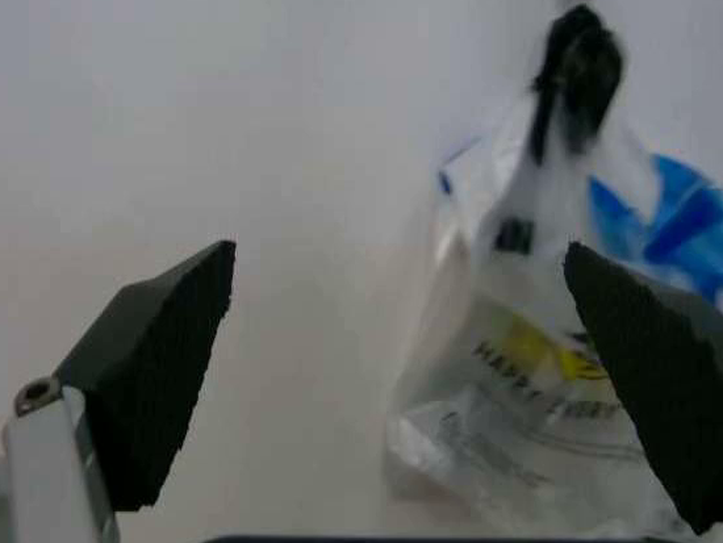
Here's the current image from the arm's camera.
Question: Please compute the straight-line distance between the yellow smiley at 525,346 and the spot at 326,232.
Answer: 24.9 centimetres

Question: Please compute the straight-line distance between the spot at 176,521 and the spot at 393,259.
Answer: 37.3 centimetres

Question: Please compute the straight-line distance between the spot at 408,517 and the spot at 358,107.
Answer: 39.3 centimetres

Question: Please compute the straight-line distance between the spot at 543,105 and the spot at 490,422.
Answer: 27.8 centimetres

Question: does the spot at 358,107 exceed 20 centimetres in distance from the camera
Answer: yes

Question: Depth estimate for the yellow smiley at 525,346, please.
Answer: 49.2 centimetres

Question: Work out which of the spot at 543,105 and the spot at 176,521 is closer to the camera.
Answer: the spot at 543,105

